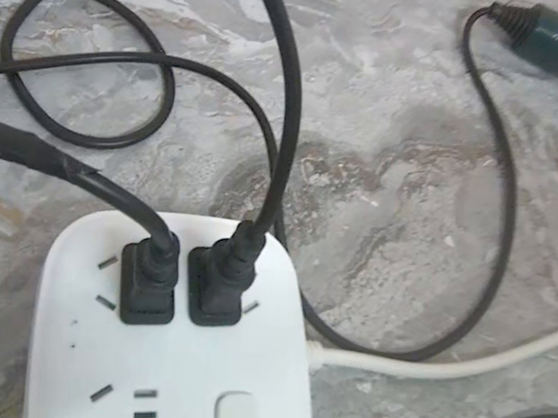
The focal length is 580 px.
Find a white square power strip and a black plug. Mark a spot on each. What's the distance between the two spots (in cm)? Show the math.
White square power strip: at (142, 398), depth ~ 18.9 cm
Black plug: at (221, 266), depth ~ 19.4 cm
Gap in the image plane ~ 4.7 cm
Depth gap = 19.4 - 18.9 = 0.5 cm
Distance = sqrt(gap in the image plane**2 + depth gap**2) = sqrt(4.7**2 + 0.5**2) = 4.7 cm
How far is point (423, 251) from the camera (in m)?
0.30
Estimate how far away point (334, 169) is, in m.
0.30
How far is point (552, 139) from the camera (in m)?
0.38
